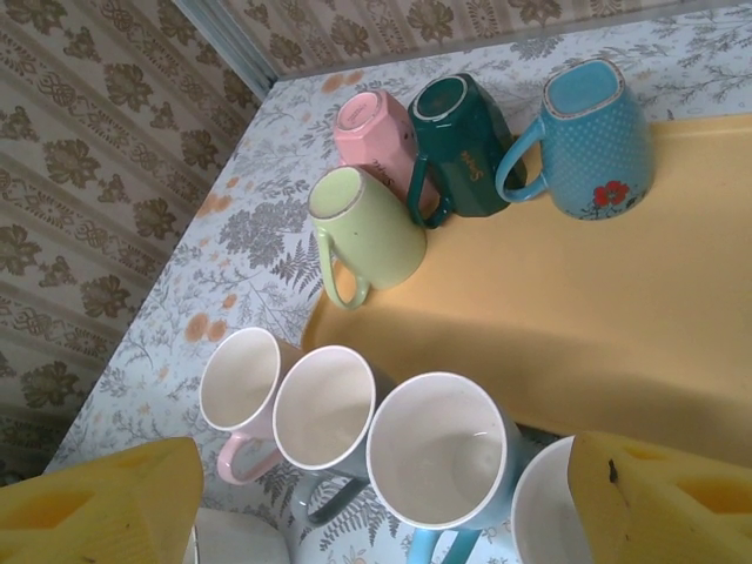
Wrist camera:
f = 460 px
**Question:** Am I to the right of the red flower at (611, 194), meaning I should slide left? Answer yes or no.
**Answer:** No.

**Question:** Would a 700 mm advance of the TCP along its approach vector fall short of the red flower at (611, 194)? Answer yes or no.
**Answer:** No.

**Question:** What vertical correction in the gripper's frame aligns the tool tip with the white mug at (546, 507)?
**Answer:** Down: 0.148 m.

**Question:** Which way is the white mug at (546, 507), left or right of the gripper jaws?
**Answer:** Right.

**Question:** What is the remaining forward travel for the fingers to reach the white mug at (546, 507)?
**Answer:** About 0.106 m.

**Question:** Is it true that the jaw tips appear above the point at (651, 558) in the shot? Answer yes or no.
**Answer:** Yes.

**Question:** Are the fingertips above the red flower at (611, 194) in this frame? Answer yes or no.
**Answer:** No.

